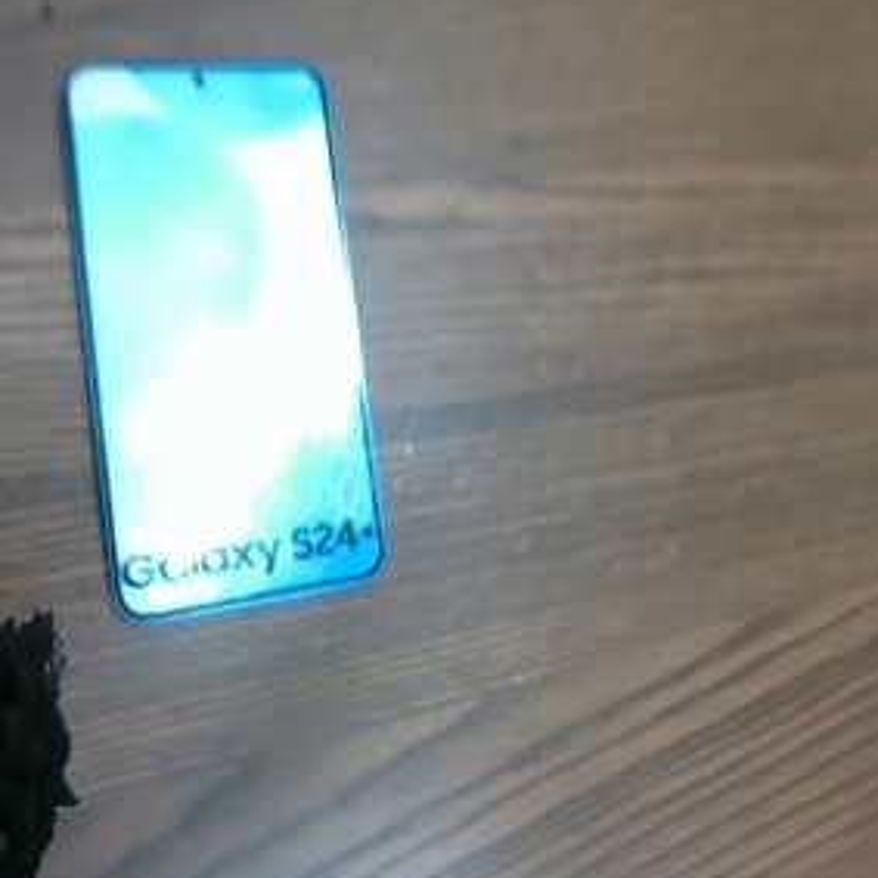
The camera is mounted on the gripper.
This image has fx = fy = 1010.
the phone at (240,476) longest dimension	158 mm
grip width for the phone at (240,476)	75 mm
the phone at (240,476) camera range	287 mm
